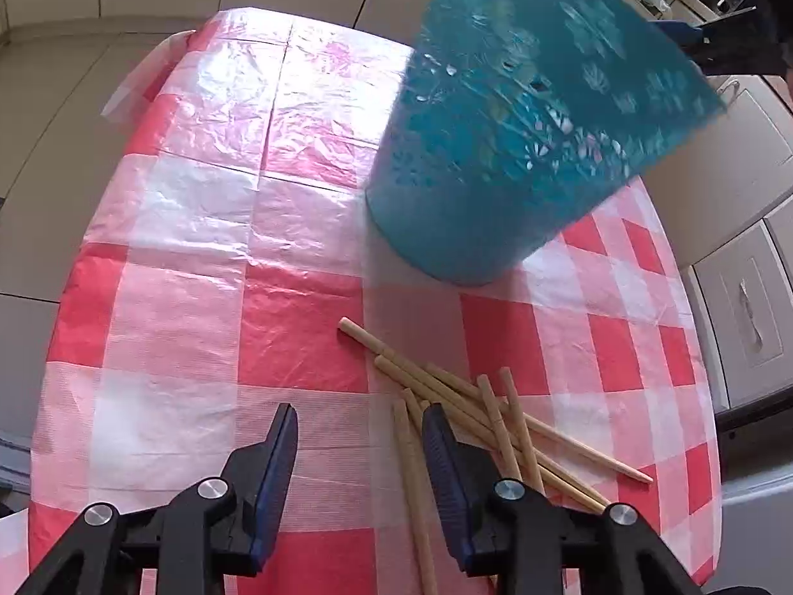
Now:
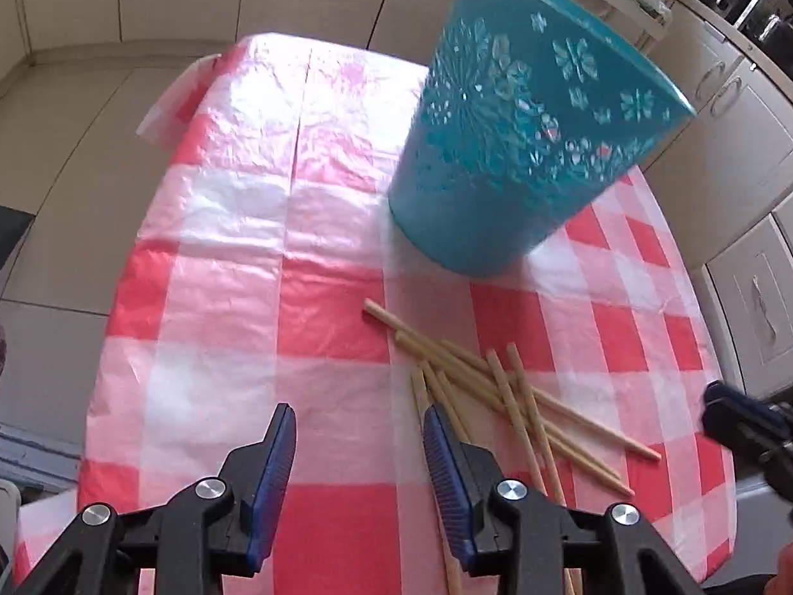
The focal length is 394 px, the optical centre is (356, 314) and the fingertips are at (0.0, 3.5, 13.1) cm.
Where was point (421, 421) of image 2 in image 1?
[403, 459]
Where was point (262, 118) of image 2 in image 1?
[232, 100]
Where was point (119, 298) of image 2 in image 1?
[61, 313]
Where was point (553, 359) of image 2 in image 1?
[547, 379]
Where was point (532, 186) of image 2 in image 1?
[531, 183]
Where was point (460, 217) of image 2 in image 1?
[446, 217]
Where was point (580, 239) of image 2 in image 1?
[577, 244]
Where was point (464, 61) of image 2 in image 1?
[455, 33]
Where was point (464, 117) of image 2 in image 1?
[453, 100]
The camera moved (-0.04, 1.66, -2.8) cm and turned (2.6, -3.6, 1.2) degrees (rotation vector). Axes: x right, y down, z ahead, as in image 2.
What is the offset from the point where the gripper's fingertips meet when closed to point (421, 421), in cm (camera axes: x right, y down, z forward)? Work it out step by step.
Same point in image 1: (403, 459)
Lens distortion: small
Corrected for the turn = (403, 459) rotated by (-2.6, 3.6, -1.2) degrees = (433, 480)
Shift in y = 480 − 421 = 59 px
Pixels from centre = 480 − 314 = 166 px
Depth = (focal length × move down − pixels from centre × move ahead) ÷ shift = (394 × 1.66 − 166 × (-2.8)) ÷ 59 = (654.04 − (-464.8)) ÷ 59 = 1118.84 ÷ 59 = 19.0 cm
Right of the camera ≈ 3.3 cm
Down from the camera ≈ 5.3 cm
From the fingertips = (right, down, depth) − fingertips = (3.3, 5.3, 19.0) − (0.0, 3.5, 13.1) = (3.3, 1.8, 5.9) cm
Between the fingers? no
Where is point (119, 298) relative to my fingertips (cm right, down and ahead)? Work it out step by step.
Same point in image 1: (61, 313)
Lens distortion: too large to triangulate
Depth by eye ≈ 16.7 cm
Right of the camera ≈ -11.6 cm
Down from the camera ≈ -0.8 cm
From the fingertips = (right, down, depth) − fingertips = (-11.6, -0.8, 16.7) − (0.0, 3.5, 13.1) = (-11.6, -4.3, 3.6) cm
Between the fingers? no
